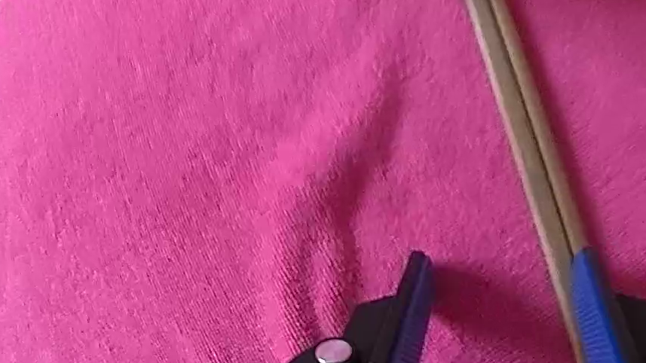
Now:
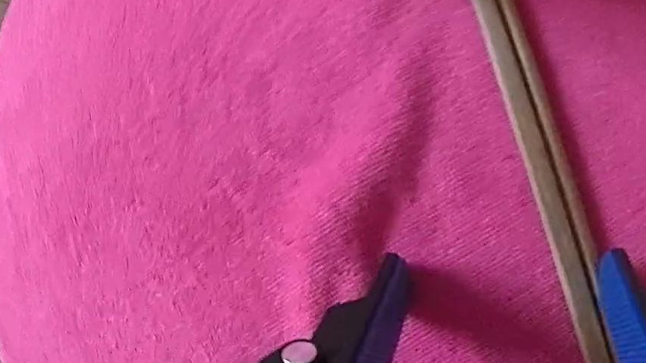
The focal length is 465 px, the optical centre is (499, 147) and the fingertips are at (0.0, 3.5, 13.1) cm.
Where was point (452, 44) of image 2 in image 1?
[426, 29]
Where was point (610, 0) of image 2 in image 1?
out of view
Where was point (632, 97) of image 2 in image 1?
[599, 78]
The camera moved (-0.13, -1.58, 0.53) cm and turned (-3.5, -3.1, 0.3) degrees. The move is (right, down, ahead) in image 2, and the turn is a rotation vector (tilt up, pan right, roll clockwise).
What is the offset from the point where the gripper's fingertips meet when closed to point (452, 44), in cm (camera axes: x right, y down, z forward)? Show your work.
Same point in image 1: (426, 29)
Lens distortion: small
Corrected for the turn = (426, 29) rotated by (3.5, 3.1, -0.3) degrees = (450, 0)
Disparity in y = 0 - 44 = -44 px
Pixels from centre = 0 - 147 = -147 px
Depth = (focal length × move down - pixels from centre × move ahead) / disparity = (465 × (-1.58) - (-147) × 0.53) / (-44) = (-734.7 - (-77.91)) / (-44) = -656.79 / (-44) = 14.9 cm
Right of the camera = (x - centre x) × depth / focal length = (452 - 499) × 14.9 / 465 = -1.5 cm
Down from the camera = (y - centre y) × depth / focal length = (44 - 147) × 14.9 / 465 = -3.3 cm
From the fingertips = (right, down, depth) - fingertips = (-1.5, -3.3, 14.9) - (0.0, 3.5, 13.1) = (-1.5, -6.8, 1.8) cm
Between the fingers? no
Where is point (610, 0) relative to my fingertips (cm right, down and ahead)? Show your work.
Same point in image 1: out of view, so can't triangulate
Depth by eye ≈ 14.8 cm
Right of the camera ≈ 3.7 cm
Down from the camera ≈ -4.9 cm
From the fingertips = (right, down, depth) - fingertips = (3.7, -4.9, 14.8) - (0.0, 3.5, 13.1) = (3.7, -8.4, 1.7) cm
Between the fingers? no
